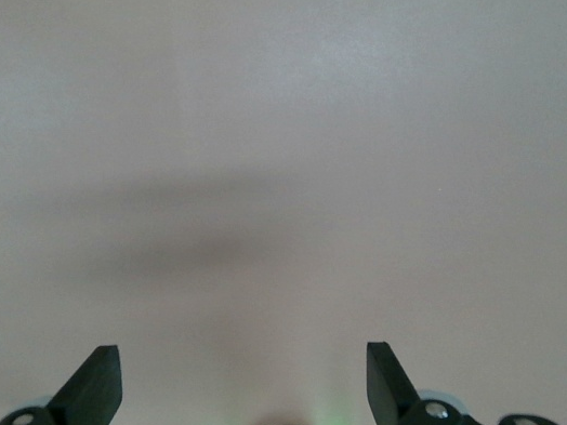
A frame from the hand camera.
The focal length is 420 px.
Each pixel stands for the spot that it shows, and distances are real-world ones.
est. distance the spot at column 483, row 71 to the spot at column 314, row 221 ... 316 mm.
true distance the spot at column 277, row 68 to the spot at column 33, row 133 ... 367 mm.
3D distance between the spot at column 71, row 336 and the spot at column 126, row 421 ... 177 mm.
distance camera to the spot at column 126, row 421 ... 716 mm.
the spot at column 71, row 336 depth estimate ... 675 mm.
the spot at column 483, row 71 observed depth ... 580 mm.
